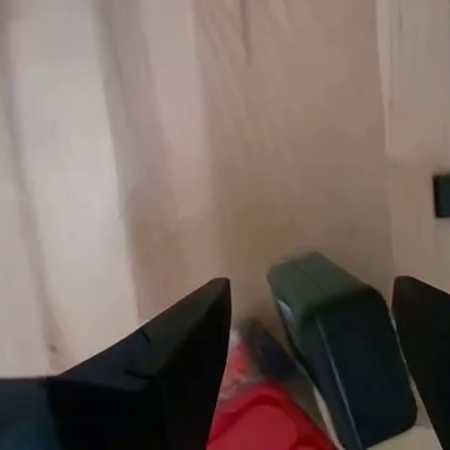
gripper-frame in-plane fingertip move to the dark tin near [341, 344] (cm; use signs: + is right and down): (1.4, 2.9)
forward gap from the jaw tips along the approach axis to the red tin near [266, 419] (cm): 1.1
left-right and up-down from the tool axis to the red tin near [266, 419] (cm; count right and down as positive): (-1.1, 5.3)
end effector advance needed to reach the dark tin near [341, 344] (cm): 2.0
